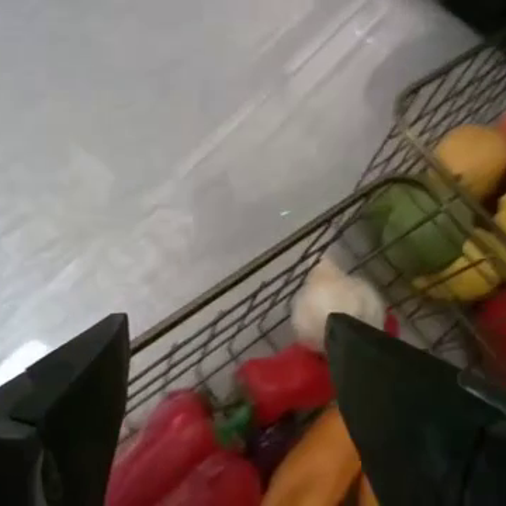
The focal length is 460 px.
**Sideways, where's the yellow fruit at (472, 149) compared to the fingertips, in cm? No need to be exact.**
Right by 20 cm

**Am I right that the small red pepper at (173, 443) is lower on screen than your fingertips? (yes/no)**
Yes

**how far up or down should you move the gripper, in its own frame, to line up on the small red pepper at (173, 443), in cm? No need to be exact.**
Down by 10 cm

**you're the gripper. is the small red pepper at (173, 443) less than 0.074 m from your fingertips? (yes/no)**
No

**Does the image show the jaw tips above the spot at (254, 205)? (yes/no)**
No

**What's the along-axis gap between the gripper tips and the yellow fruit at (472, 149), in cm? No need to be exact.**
24 cm

